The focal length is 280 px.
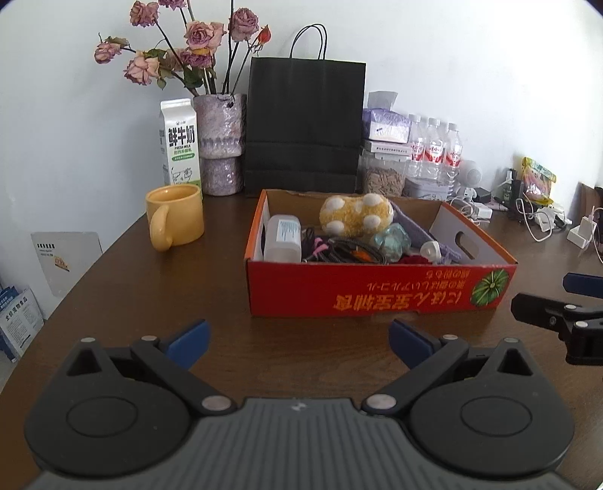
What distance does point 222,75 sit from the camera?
589 mm

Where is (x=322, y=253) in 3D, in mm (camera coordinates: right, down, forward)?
(26, 2, 327)

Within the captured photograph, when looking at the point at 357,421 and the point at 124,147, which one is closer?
the point at 357,421

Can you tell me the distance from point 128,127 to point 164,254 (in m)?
0.51

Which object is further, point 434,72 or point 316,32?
point 434,72

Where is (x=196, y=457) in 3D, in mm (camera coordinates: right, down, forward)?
(-19, 39, 40)

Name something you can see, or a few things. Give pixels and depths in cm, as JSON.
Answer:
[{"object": "milk carton", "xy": [179, 143], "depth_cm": 52.0}, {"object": "yellow spotted plush toy", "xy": [354, 215], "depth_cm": 36.8}, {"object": "yellow mug", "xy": [175, 216], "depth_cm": 39.4}, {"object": "black paper bag", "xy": [303, 126], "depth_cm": 57.1}, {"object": "green crumpled ball", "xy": [391, 241], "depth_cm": 36.8}, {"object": "red cardboard box", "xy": [376, 292], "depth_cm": 27.8}]

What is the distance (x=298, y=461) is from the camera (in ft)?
0.14

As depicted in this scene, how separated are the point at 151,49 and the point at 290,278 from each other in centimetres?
57.7

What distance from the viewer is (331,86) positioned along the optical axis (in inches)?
20.85

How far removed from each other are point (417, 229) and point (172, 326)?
328 mm

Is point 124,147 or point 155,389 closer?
point 155,389

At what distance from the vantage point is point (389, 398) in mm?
60

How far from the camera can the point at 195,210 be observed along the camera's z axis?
1.373 feet

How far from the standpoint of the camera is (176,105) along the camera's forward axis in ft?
1.64

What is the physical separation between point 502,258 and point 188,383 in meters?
0.38

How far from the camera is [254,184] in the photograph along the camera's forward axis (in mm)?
630

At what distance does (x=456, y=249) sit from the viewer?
41.3 centimetres
